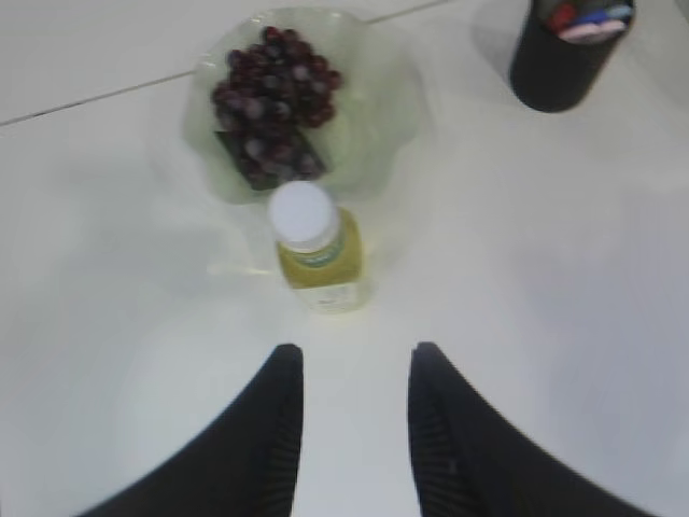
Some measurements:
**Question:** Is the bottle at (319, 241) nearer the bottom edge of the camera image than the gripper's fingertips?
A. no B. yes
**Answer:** A

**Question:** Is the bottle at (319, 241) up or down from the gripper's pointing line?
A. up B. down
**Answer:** B

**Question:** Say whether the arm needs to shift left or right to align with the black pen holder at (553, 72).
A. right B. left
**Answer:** A

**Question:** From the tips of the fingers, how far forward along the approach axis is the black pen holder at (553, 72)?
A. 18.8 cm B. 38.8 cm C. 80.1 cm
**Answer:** B

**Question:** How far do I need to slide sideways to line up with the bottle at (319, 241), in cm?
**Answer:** left: 1.8 cm

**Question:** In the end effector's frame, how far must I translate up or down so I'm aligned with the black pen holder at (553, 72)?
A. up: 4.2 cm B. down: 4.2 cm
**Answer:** A

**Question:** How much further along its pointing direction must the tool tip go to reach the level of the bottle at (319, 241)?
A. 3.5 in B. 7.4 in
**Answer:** B

